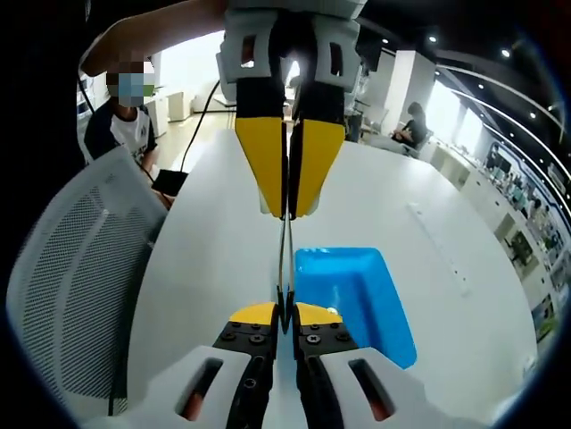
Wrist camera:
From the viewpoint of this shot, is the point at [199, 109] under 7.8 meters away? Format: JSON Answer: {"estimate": true}
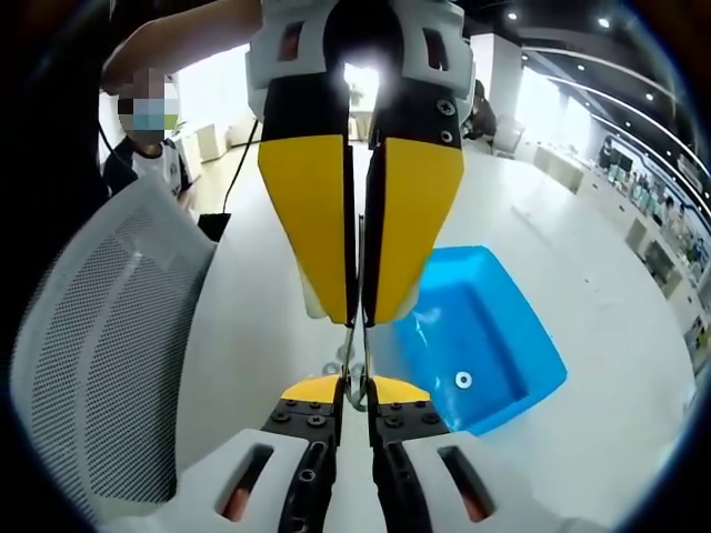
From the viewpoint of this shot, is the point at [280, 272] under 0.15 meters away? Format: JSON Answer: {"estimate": false}
